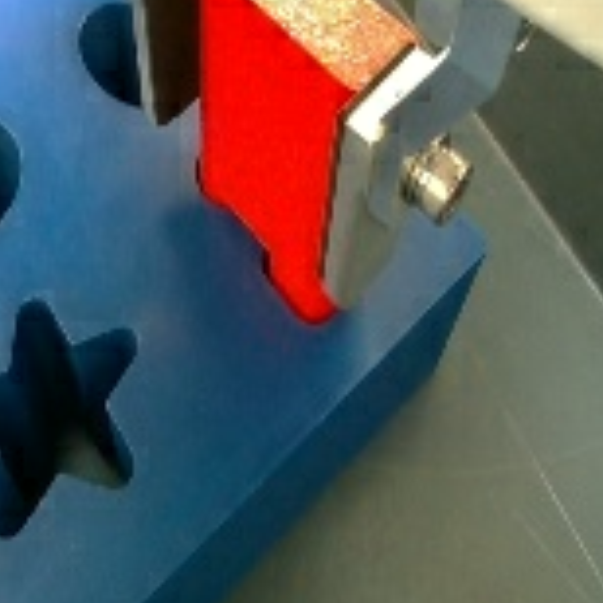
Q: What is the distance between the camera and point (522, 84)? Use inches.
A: 9.9 inches
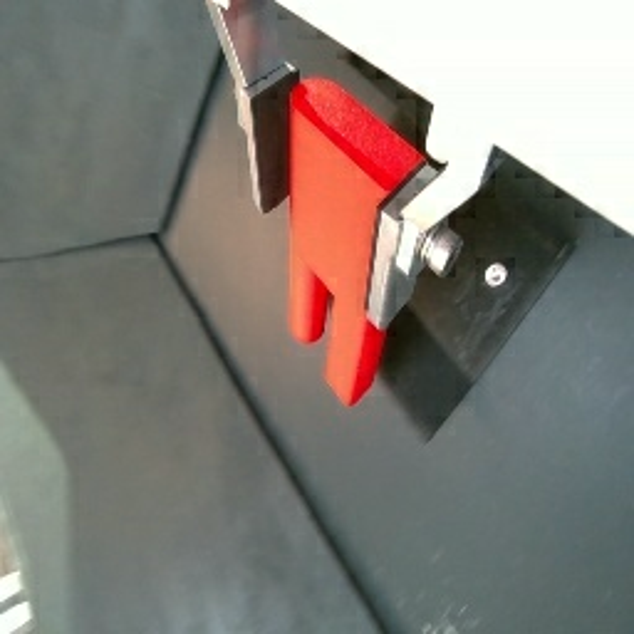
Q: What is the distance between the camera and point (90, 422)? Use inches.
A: 13.5 inches
